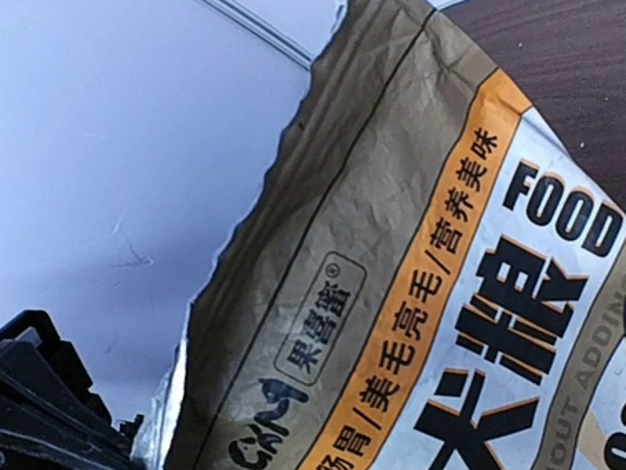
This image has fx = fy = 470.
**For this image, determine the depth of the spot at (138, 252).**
About 77.5 centimetres.

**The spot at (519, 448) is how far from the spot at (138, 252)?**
About 74.1 centimetres.

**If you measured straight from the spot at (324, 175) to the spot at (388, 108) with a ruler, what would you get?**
About 3.1 centimetres.

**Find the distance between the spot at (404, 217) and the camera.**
About 14.7 centimetres.

